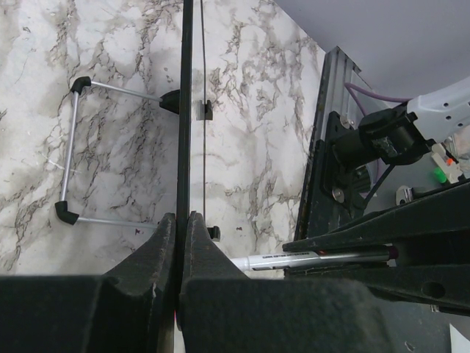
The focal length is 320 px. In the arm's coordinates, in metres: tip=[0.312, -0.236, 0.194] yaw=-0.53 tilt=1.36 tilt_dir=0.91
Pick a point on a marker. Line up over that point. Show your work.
Marker: pixel (371, 254)
Spot straight below the gripper: (89, 276)
Gap right in the image ~ 0.121 m
Gap up in the image ~ -0.005 m (measured parallel to the ground, though from here the point appears above the landing spot)
Image right, in the arm's axes = (cos(yaw), sin(yaw)) = (cos(-0.53), sin(-0.53)) = (0.863, -0.506)
Image up, in the arm's axes = (-sin(yaw), cos(yaw)) = (0.506, 0.863)
Move = gap right * image right + gap up * image up = 0.121 * (0.863, -0.506) + (-0.005) * (0.506, 0.863) = (0.102, -0.066) m
Goal = tip + move = (0.312, -0.236) + (0.102, -0.066) = (0.414, -0.302) m
Distance to move = sqrt(0.102**2 + (-0.066)**2) = 0.121 m
Already lined up (within 0.02 m)? 0.121 >= 0.02, so no
